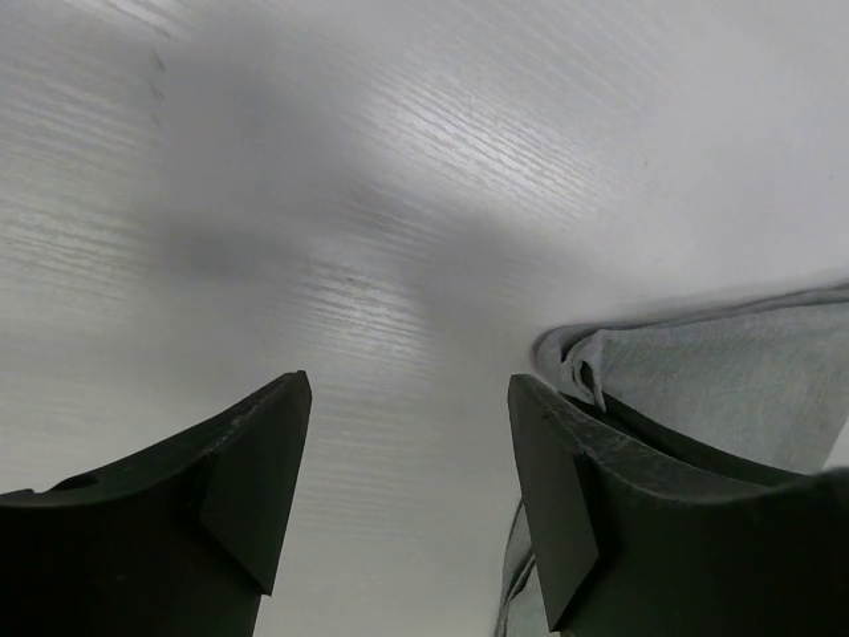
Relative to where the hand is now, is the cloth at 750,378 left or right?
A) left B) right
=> B
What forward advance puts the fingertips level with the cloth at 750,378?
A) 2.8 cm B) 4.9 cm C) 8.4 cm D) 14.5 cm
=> C
